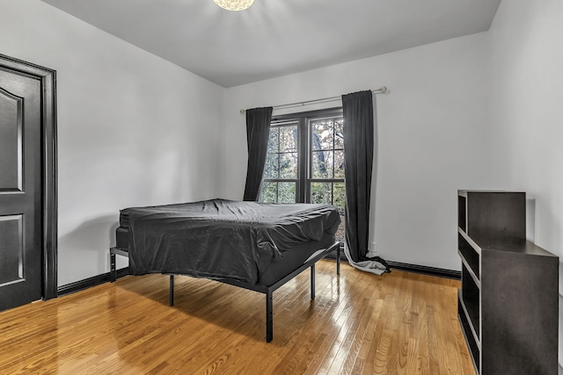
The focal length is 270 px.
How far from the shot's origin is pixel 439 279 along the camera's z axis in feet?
9.62

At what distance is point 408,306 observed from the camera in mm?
2320

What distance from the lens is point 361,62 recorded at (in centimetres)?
346

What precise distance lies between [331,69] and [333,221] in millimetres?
2094

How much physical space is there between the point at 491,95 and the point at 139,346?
12.2 feet

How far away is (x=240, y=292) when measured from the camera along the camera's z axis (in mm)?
2605

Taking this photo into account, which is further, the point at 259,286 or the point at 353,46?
the point at 353,46

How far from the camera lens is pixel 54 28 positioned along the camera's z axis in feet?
8.13

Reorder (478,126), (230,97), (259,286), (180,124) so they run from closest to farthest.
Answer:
1. (259,286)
2. (478,126)
3. (180,124)
4. (230,97)

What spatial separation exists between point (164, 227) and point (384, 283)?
225cm

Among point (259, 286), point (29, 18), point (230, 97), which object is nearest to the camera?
point (259, 286)

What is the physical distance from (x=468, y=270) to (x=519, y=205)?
0.54 metres

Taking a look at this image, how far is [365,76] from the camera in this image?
343cm

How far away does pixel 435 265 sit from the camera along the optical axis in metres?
3.05

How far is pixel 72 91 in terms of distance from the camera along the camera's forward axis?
2605mm

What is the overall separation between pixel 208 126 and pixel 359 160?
2384 millimetres

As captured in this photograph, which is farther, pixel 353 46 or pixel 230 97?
pixel 230 97

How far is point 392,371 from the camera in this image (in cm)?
152

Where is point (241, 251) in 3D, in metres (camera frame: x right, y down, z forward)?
(-0.27, 0.43, 1.84)

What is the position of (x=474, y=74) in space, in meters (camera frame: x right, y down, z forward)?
(2.04, -1.20, 2.87)

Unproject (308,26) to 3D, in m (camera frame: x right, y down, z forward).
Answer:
(0.27, -1.62, 2.74)

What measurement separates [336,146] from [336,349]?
2.60 m

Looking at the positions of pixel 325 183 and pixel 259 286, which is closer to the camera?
pixel 259 286
